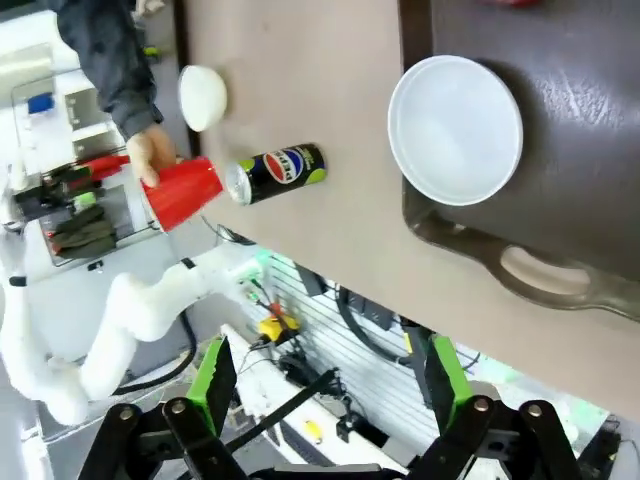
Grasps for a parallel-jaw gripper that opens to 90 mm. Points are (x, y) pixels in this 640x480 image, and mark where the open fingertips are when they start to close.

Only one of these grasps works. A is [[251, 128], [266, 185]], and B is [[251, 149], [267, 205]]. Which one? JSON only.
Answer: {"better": "B", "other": "finger_hits_object"}

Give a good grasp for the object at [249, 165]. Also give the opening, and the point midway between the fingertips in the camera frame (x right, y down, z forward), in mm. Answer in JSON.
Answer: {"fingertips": [[250, 148], [268, 207]], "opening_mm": 71, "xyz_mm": [-71, -80, 410]}

